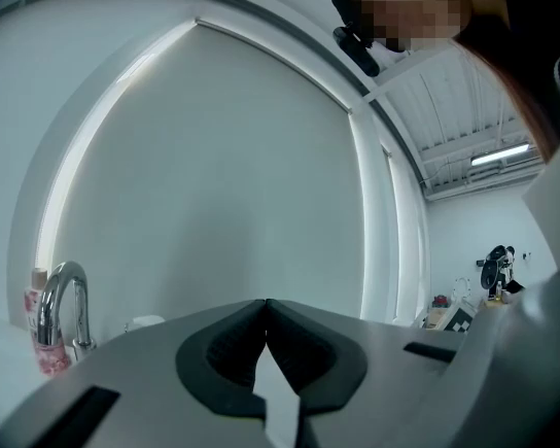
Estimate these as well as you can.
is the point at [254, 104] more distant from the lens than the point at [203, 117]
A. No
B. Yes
B.
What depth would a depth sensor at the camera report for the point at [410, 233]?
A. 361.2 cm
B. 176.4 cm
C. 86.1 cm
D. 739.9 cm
B.
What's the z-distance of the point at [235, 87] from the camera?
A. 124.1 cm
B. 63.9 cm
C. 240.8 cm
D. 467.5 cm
B.
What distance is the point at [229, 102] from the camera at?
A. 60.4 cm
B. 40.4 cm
A.
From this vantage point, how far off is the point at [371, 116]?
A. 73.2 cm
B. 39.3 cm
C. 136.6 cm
C.
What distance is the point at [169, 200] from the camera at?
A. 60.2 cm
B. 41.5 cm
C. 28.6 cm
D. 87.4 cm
B.
